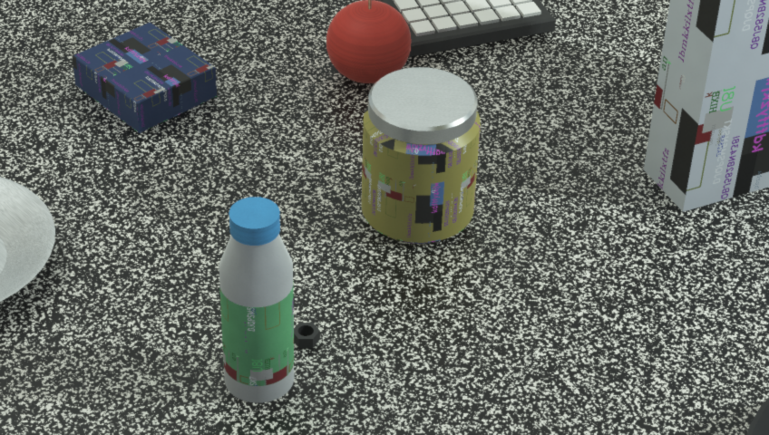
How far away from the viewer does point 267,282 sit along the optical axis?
3.292 feet

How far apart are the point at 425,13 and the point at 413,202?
287 mm

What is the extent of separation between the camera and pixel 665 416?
1.06 meters

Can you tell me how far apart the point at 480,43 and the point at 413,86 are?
240 mm

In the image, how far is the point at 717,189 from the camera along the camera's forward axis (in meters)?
1.23

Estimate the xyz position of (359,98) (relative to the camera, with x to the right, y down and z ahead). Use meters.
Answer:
(-0.020, -0.094, 1.325)

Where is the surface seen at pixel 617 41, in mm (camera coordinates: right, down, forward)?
(194, -147, 1398)

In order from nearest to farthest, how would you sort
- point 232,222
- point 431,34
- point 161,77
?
point 232,222
point 161,77
point 431,34

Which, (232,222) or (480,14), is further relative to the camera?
(480,14)

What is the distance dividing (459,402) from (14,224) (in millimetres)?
345

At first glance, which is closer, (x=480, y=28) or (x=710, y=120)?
(x=710, y=120)

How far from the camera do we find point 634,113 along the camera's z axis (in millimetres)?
1319

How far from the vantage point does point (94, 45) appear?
1373 millimetres

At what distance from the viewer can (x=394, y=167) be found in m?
1.14

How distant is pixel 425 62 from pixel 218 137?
0.19 metres

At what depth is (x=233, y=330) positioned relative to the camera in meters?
1.03

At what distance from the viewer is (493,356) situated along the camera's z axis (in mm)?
1102
